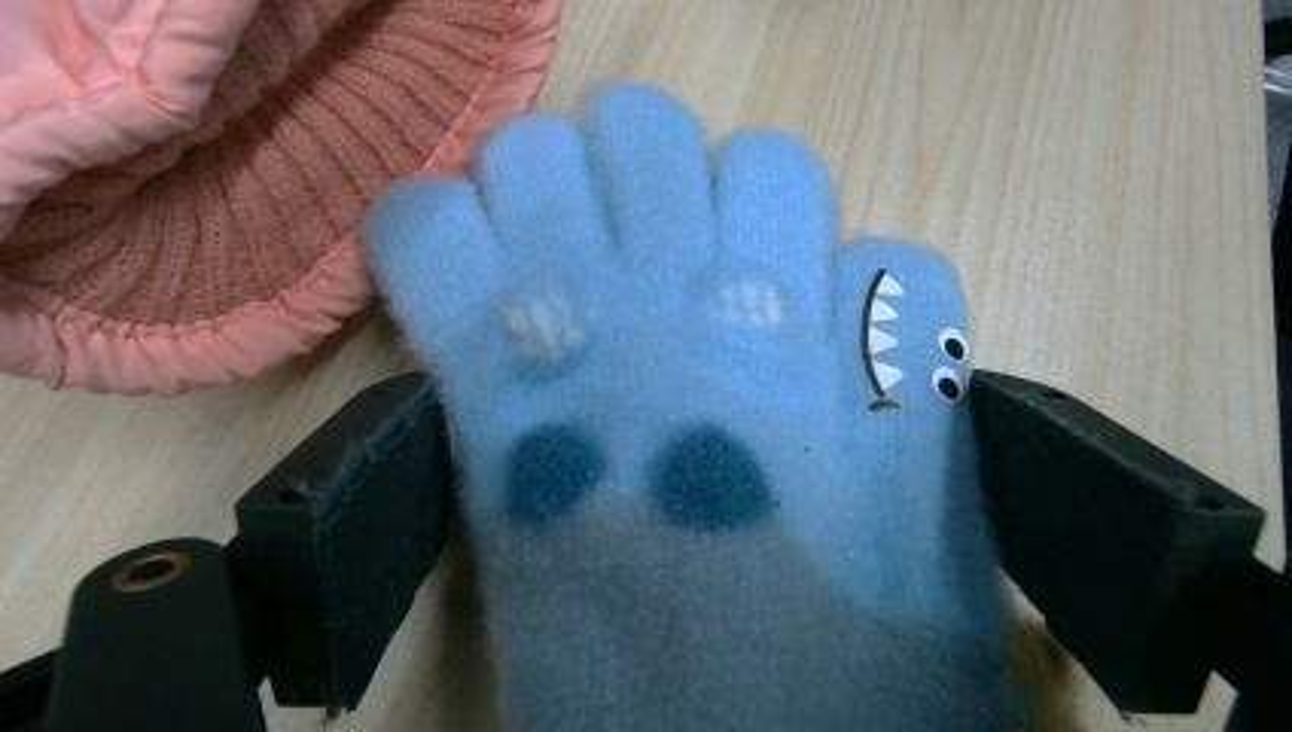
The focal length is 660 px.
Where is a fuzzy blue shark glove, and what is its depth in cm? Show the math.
Pixel: (696, 364)
Edge pixels: (458, 455), (965, 385)
Size in pixels = √((965 − 458)² + (455 − 385)²) = 512 px
Real size ≈ 7.0 cm
Distance from the camera = focal length × real size / size in pixels = 660 × 7.0 / 512 = 9.0 cm
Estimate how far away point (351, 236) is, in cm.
9.5
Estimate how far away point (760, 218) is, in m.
0.094
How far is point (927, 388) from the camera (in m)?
0.092
